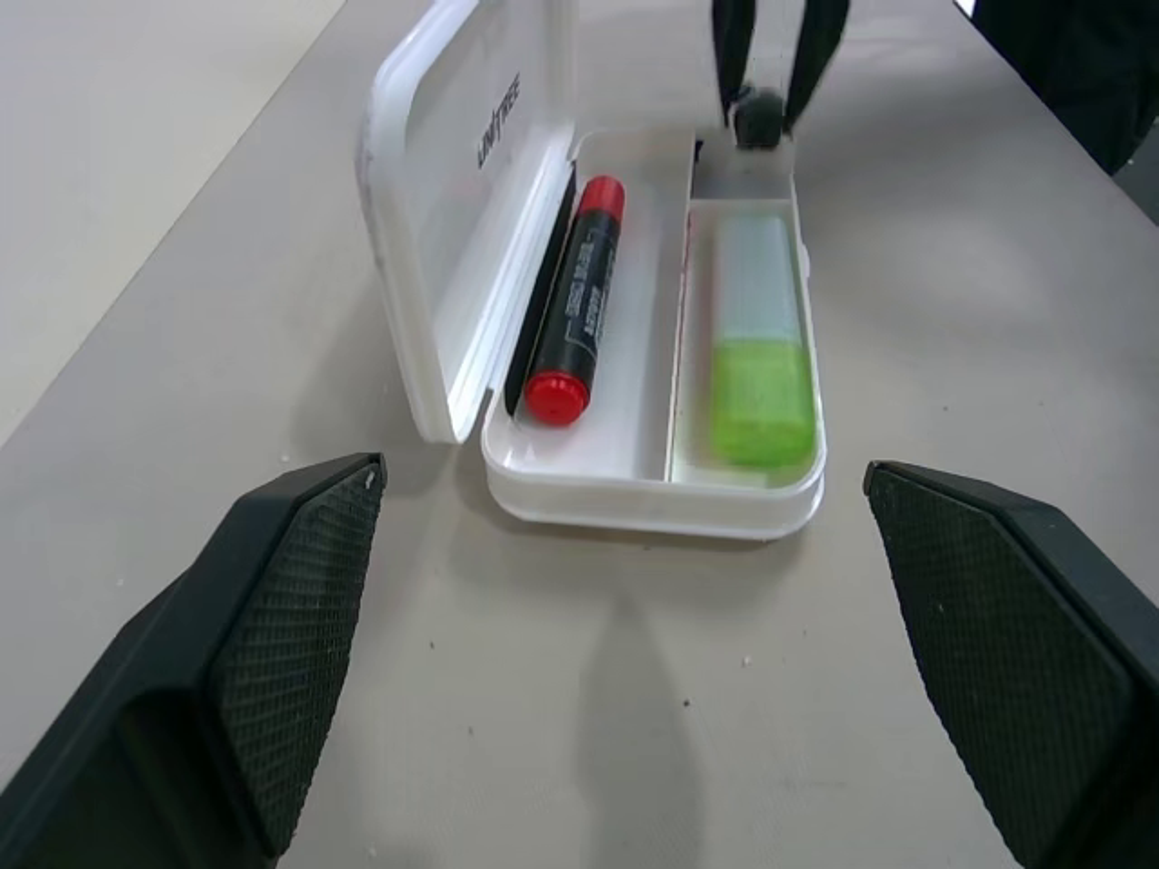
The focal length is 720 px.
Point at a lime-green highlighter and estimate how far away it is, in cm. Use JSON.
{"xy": [763, 372], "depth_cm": 20.1}
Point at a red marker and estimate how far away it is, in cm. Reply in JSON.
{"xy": [556, 393], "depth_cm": 20.2}
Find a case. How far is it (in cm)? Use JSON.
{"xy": [480, 134], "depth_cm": 20.2}
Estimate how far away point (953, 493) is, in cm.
8.4
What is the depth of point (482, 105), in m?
0.201
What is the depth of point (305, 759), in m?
0.073
